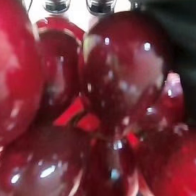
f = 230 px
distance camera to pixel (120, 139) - 79 millimetres.
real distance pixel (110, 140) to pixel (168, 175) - 22 millimetres.
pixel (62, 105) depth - 77 millimetres.
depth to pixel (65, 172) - 67 millimetres.
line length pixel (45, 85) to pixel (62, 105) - 9 millimetres.
